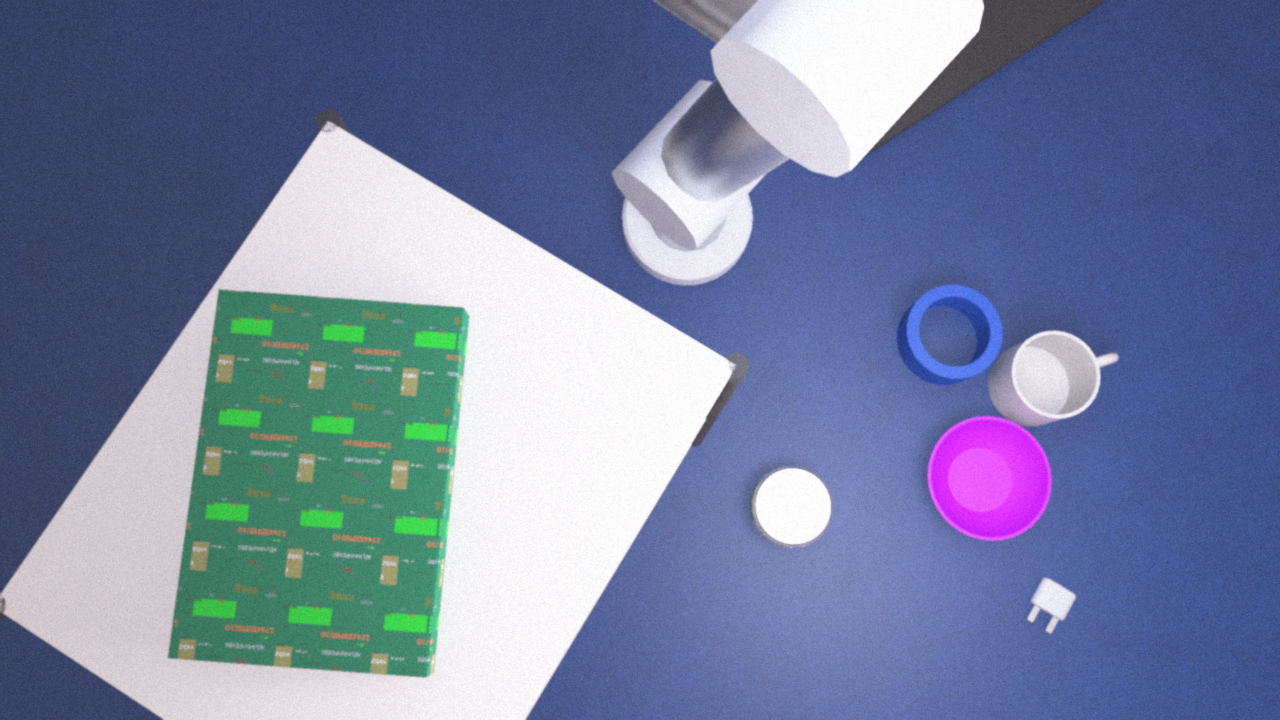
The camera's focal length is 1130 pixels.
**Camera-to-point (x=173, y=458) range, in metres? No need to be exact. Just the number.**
0.7

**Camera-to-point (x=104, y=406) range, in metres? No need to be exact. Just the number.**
1.2

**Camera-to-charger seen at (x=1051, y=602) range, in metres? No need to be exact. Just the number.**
1.2

